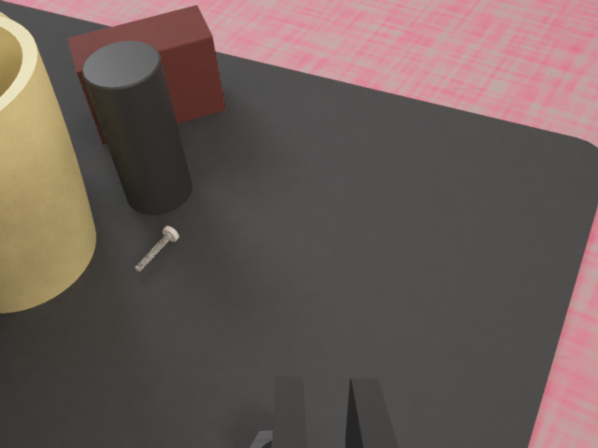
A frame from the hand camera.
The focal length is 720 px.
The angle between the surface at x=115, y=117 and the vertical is 0°.
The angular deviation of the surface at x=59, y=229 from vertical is 4°.
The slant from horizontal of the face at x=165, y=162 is 90°.
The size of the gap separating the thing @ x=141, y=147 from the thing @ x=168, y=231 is 1.2 cm.
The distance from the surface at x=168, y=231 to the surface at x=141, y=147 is 3.8 cm.
